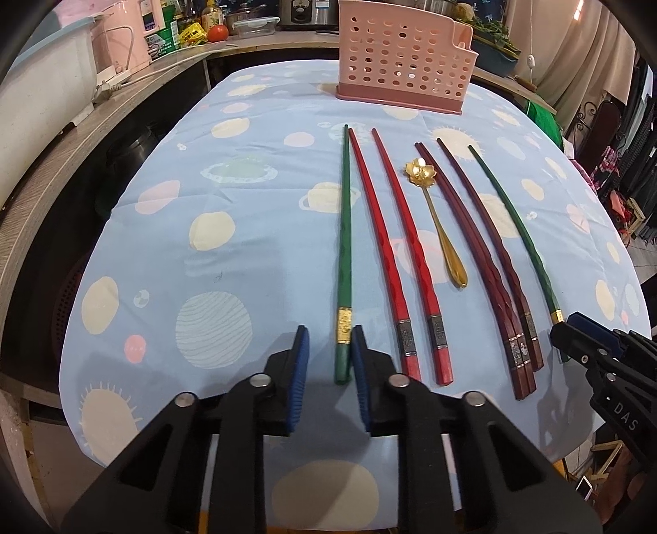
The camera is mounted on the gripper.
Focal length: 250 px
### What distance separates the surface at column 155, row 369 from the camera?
The camera is 11.3 centimetres from the surface at column 155, row 369.

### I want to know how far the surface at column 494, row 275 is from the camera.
14.6 centimetres.

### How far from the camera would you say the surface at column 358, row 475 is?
The camera is 9.1 centimetres from the surface at column 358, row 475.

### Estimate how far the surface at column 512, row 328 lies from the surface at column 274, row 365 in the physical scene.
Estimated: 14.1 centimetres.

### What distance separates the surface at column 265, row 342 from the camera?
Roughly 12.6 centimetres from the viewpoint.

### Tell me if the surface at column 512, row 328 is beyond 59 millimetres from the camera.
yes

